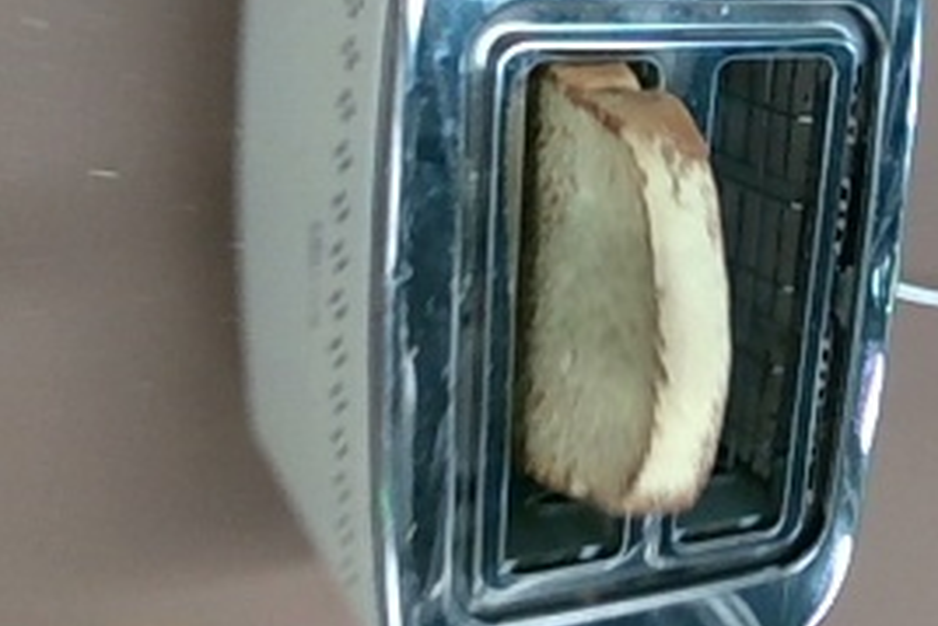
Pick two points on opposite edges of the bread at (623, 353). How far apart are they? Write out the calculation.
Actual size: about 10.1 cm
Endpoints: (617, 512), (636, 75)
Size in pixels = sqrt((636 - 617)^2 + (512 - 75)^2) = 437 px
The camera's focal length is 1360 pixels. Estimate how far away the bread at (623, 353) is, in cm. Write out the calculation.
Depth = focal length * actual size / size in pixels = 1360 * 10.1 / 437 = 31.4 cm
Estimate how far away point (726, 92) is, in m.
0.363
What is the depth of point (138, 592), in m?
0.506
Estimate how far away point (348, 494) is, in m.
0.362
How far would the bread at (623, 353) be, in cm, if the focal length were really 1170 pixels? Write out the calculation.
Depth = focal length * actual size / size in pixels = 1170 * 10.1 / 437 = 27.0 cm
